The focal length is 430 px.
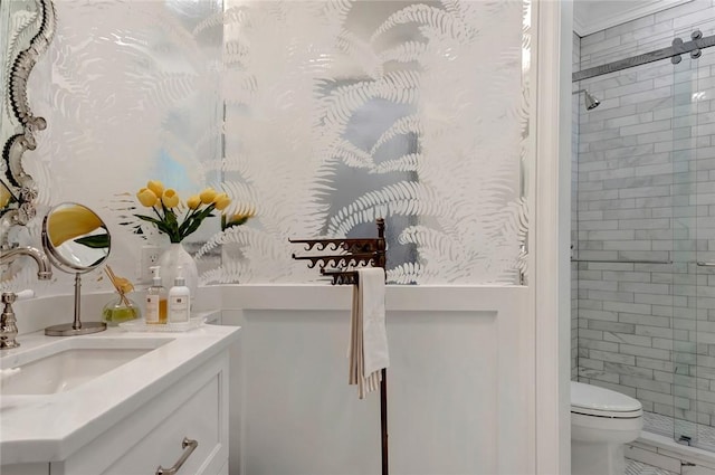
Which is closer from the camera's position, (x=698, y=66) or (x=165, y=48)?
(x=165, y=48)

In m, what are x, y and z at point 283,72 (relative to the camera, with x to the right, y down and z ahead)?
(-0.26, -0.59, 1.55)

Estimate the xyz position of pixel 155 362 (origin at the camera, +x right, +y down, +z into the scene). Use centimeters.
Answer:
(-37, 23, 79)

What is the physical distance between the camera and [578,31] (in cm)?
284

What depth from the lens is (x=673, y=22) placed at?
2521 millimetres

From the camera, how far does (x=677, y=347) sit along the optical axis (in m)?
2.46

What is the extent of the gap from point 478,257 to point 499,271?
85mm

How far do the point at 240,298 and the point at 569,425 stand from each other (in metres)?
1.19

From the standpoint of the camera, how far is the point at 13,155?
3.32 feet

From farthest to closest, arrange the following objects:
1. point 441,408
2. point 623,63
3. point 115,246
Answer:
point 623,63 → point 441,408 → point 115,246

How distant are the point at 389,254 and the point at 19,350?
104 cm

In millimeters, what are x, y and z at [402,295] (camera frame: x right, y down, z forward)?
(156, 200, 1499)

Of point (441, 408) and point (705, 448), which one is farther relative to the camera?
point (705, 448)

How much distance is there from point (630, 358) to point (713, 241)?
2.67ft

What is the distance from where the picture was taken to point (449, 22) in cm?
152

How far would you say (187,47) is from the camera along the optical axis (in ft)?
4.84

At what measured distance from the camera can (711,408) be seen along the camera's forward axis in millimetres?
2326

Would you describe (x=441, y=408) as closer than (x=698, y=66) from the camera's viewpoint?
Yes

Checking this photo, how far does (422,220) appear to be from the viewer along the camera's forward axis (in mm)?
1521

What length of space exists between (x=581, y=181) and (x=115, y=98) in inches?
105

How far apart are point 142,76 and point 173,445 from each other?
110cm

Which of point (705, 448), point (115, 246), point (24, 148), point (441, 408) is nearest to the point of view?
point (24, 148)

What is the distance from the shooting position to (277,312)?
1.54m
